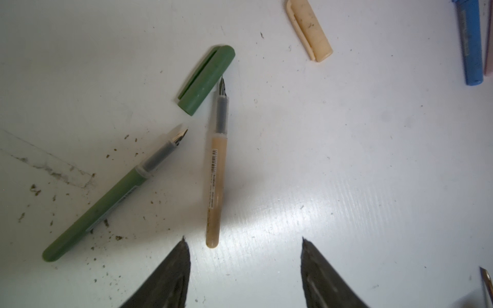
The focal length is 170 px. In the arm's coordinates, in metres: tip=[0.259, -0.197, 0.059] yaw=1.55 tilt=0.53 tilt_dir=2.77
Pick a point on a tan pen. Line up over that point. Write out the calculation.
Tan pen: pixel (219, 139)
Where the gripper would land: (232, 220)
Offset right in the picture ≈ -0.011 m
Offset up in the picture ≈ 0.063 m
Picture right, in the arm's axes = (cos(yaw), sin(yaw)) = (cos(1.55), sin(1.55)) = (0.021, 1.000)
Picture up, in the arm's axes = (-sin(yaw), cos(yaw)) = (-1.000, 0.021)
Move = offset right × picture right + offset up × picture up = -0.011 × (0.021, 1.000) + 0.063 × (-1.000, 0.021) = (-0.063, -0.010) m
New position = tip + move = (0.259, -0.197) + (-0.063, -0.010) = (0.196, -0.207) m
Distance to move = √((-0.063)² + (-0.010)²) = 0.064 m
Lined up before the move (within 0.02 m)? 0.064 ≥ 0.02, so no
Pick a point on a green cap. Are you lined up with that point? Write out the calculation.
Green cap: pixel (208, 74)
Where the gripper would land: (232, 220)
Offset right in the picture ≈ -0.021 m
Offset up in the picture ≈ 0.107 m
Picture right, in the arm's axes = (cos(yaw), sin(yaw)) = (cos(1.55), sin(1.55)) = (0.021, 1.000)
Picture up, in the arm's axes = (-sin(yaw), cos(yaw)) = (-1.000, 0.021)
Move = offset right × picture right + offset up × picture up = -0.021 × (0.021, 1.000) + 0.107 × (-1.000, 0.021) = (-0.107, -0.019) m
New position = tip + move = (0.259, -0.197) + (-0.107, -0.019) = (0.152, -0.216) m
Distance to move = √((-0.107)² + (-0.019)²) = 0.109 m
Lined up (within 0.02 m)? 0.109 ≥ 0.02, so no
